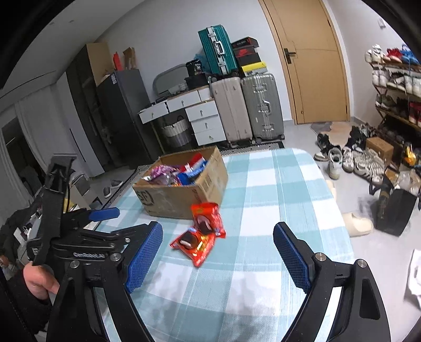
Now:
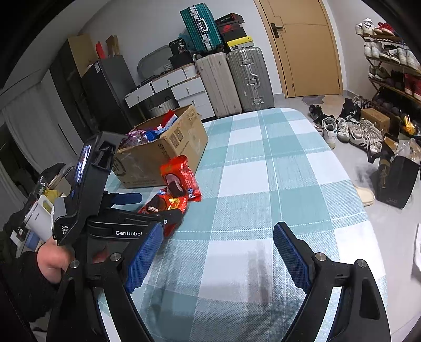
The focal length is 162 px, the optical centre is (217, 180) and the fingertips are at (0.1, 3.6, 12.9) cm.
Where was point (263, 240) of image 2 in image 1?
[274, 272]
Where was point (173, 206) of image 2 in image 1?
[204, 242]
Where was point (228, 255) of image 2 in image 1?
[248, 282]
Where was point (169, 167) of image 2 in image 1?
[200, 209]
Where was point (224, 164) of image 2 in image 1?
[244, 205]
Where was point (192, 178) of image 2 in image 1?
[220, 220]
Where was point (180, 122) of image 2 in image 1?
[209, 167]
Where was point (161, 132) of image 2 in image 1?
[192, 175]
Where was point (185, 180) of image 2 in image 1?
[215, 222]
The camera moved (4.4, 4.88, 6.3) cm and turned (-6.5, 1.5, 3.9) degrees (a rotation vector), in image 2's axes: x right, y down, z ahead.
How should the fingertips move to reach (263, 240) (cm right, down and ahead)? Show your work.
In image 1: (274, 272)
Lens distortion: too large to triangulate
Estimated depth ≈ 19.2 cm
Right of the camera ≈ 5.9 cm
Down from the camera ≈ 7.7 cm
Offset = (right, down, depth) − fingertips = (5.9, 7.7, 19.2) − (0.1, 3.6, 12.9) = (5.8, 4.1, 6.3) cm
Between the fingers? no
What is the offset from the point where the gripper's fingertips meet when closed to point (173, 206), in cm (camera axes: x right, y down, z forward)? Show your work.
In image 1: (204, 242)
Lens distortion: small
Without the rotation = (204, 242) rotated by (6.5, -1.5, -3.9) degrees = (204, 223)
Shift in x = 204 − 173 = 31 px
Pixels from centre = 204 − 217 = -13 px
Depth = (focal length × move right − pixels from centre × move ahead) / shift = (162 × 4.4 − (-13) × 6.3) / 31 = (712.8 − (-81.9)) / 31 = 794.7 / 31 = 25.6 cm
Right of the camera ≈ -7.2 cm
Down from the camera ≈ 4.3 cm
Offset = (right, down, depth) − fingertips = (-7.2, 4.3, 25.6) − (0.1, 3.6, 12.9) = (-7.3, 0.7, 12.7) cm
Between the fingers? no
